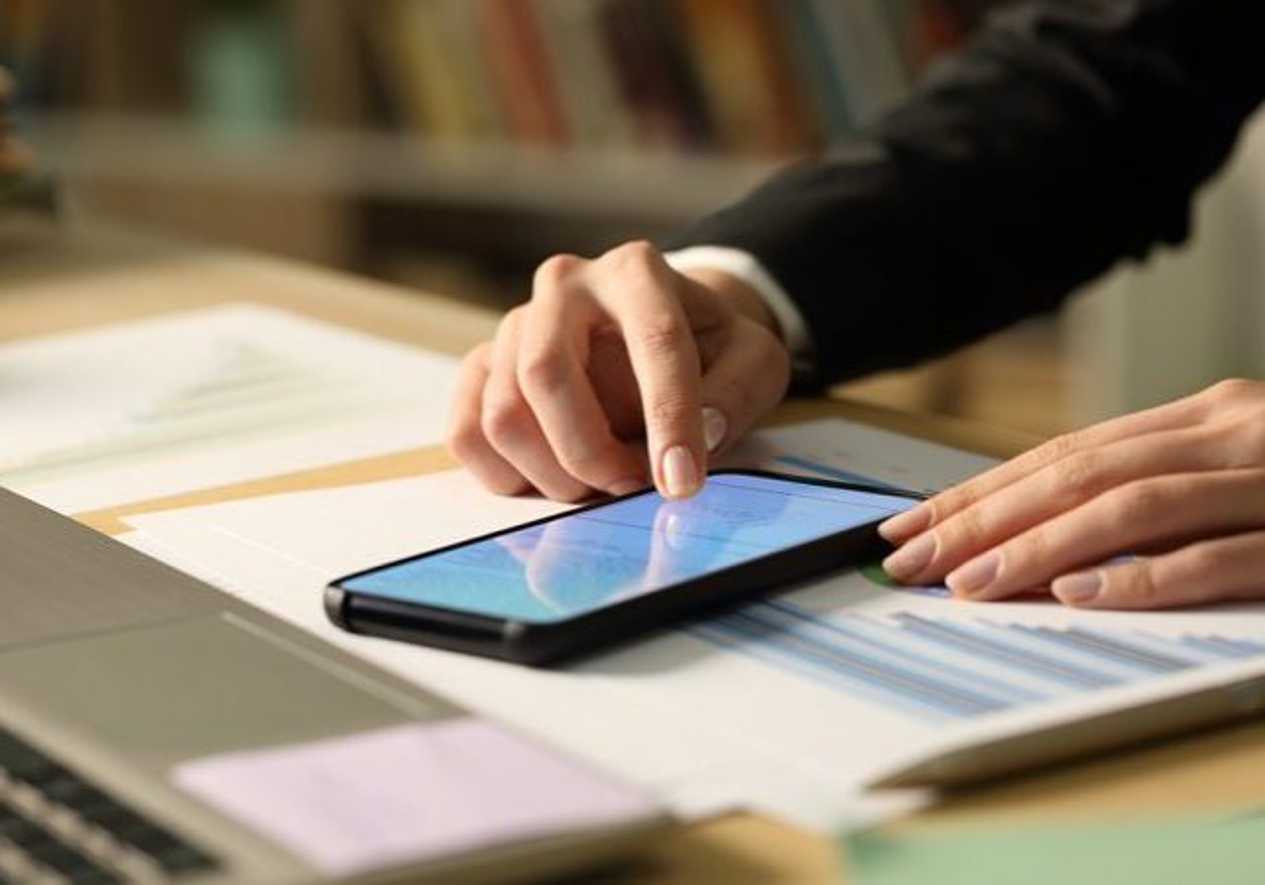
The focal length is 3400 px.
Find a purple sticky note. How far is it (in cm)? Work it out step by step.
Position in the image: (408, 795)
Edges: (187, 791), (644, 795)
Size in the image = √((644 − 187)² + (795 − 791)²) = 457 px
True size ≈ 10.0 cm
Distance = focal length × true size ÷ size in the image = 3400 × 10.0 ÷ 457 = 74.4 cm
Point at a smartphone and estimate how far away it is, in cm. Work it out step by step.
Position in the image: (620, 565)
Edges: (337, 624), (915, 500)
Size in the image = √((915 − 337)² + (624 − 500)²) = 591 px
True size ≈ 15.6 cm
Distance = focal length × true size ÷ size in the image = 3400 × 15.6 ÷ 591 = 89.7 cm
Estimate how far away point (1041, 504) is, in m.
0.91
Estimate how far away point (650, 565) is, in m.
0.90
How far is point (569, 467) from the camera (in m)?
1.00
